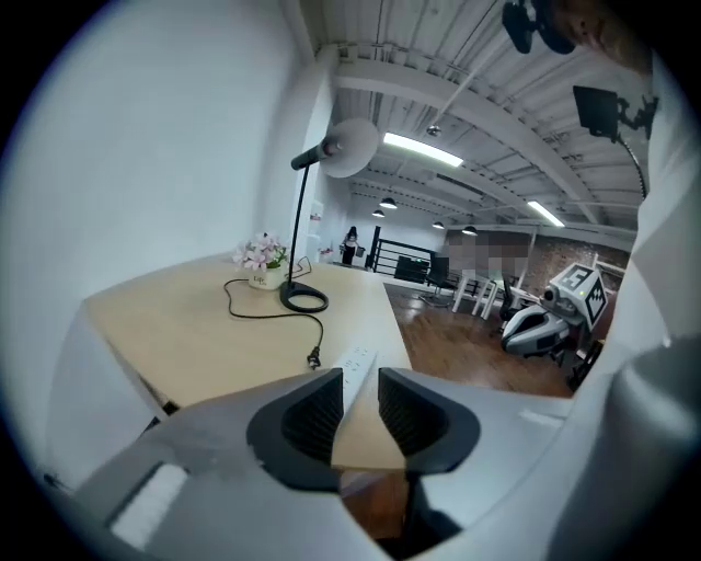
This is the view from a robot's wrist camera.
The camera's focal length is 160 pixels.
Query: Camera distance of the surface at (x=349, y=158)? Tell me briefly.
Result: Its depth is about 14.7 in.
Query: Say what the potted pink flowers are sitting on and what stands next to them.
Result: The potted pink flowers are on the wooden tabletop, next to the black stand of the lamp.
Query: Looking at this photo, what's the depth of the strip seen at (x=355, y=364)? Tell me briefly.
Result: Somewhere near 10.7 in.
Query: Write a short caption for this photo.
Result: Gripper reaching over a desk in an open loft workspace
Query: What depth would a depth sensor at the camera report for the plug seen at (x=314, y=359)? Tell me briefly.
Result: Close to 11.1 in.
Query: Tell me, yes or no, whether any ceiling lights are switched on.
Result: Yes, there are bright lights glowing on the ceiling.
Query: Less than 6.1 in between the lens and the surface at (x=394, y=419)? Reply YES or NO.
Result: YES
